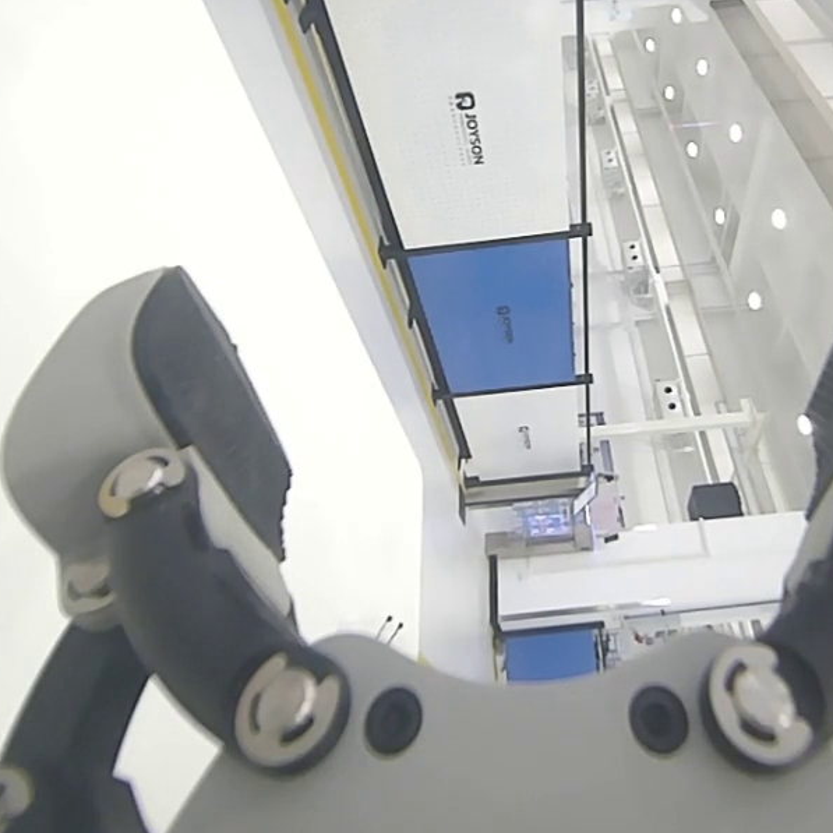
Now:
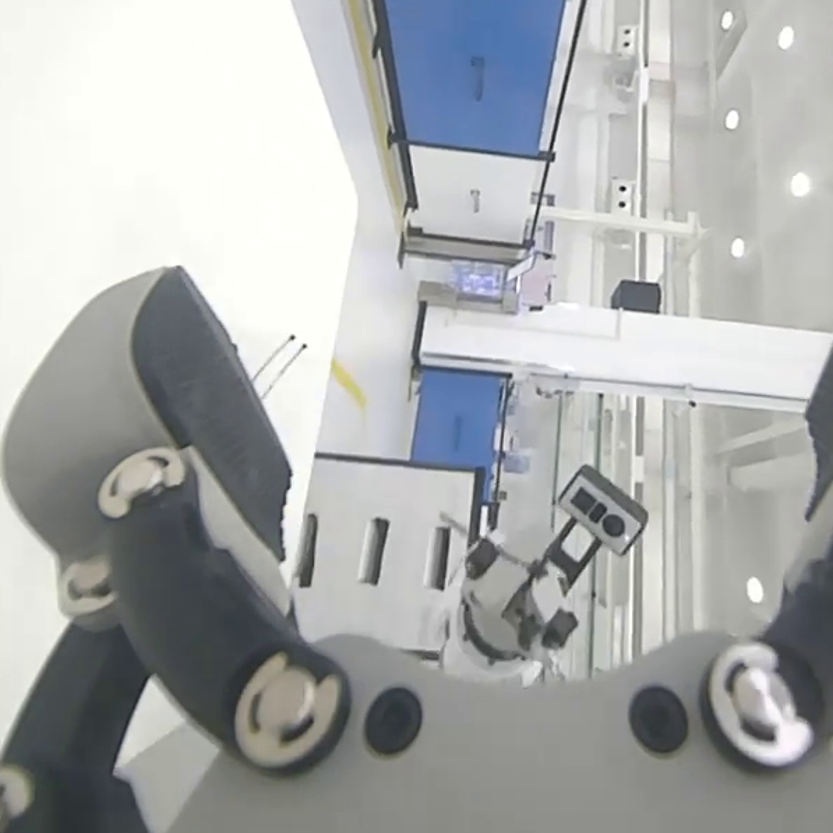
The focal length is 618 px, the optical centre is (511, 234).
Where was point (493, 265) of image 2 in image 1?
[557, 501]
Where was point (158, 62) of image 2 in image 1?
[277, 403]
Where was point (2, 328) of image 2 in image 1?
hidden
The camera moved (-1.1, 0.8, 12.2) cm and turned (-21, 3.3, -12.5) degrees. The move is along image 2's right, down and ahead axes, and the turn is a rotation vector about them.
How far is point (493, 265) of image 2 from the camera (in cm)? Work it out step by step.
Match in image 1: (557, 501)
Lens distortion: small
Corrected for the turn = (557, 501) rotated by (21, -3.3, 12.5) degrees = (488, 261)
Shift in x = 488 - 493 = -5 px, too small to triangulate
Depth by eye ~ 410.6 cm
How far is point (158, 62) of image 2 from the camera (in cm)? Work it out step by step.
Match in image 1: (277, 403)
Lens distortion: small
Corrected for the turn = (277, 403) rotated by (21, -3.3, 12.5) degrees = (233, 116)
Shift in x = 233 - 158 = 75 px
Pixels from centre = 233 - 511 = -278 px
Depth = (focal length * move right - pixels from centre * move ahead) / shift = (618 * (-1.1) - (-278) * 12.2) / 75 = (-679.8 - (-3391.6)) / 75 = 2711.8 / 75 = 36.2 cm
